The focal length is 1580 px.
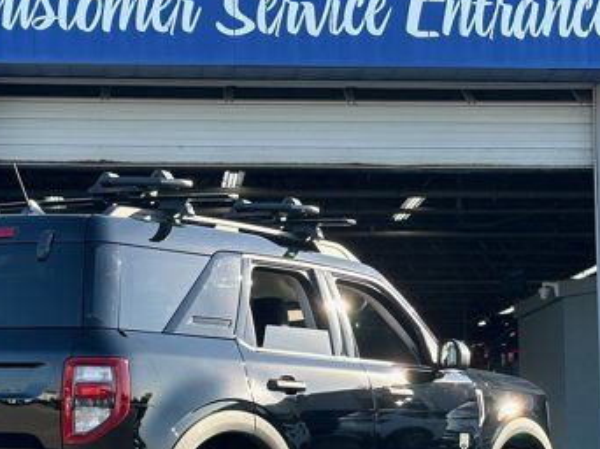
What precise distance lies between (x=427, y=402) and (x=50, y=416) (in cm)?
263

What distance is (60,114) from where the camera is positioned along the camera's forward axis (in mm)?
17098

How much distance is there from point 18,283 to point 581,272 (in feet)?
80.3

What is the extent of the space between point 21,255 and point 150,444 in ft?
3.67

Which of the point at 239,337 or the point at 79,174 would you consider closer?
the point at 239,337

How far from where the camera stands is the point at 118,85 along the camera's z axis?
56.2 feet

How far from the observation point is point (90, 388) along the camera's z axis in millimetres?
6695

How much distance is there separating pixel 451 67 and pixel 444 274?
56.0ft

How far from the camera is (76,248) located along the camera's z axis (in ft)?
23.3

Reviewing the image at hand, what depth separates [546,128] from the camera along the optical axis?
17.5m

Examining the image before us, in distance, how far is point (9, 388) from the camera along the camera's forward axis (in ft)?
22.3

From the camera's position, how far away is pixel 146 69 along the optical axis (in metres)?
16.6

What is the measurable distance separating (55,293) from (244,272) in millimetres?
1122

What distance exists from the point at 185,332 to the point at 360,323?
162cm

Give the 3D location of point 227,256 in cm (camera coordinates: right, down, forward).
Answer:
(-36, 16, 774)

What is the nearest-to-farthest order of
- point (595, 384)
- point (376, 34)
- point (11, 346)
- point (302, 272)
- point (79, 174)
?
point (11, 346) < point (302, 272) < point (376, 34) < point (79, 174) < point (595, 384)

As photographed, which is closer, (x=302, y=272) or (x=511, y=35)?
(x=302, y=272)

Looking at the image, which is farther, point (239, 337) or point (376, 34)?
point (376, 34)

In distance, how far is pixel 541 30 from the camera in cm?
1676

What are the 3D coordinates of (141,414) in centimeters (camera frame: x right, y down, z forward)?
(-68, 82, 675)

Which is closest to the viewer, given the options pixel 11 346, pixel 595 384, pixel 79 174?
pixel 11 346

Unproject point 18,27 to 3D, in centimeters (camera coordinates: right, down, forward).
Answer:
(-288, -201, 1625)

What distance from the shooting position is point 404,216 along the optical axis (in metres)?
24.0
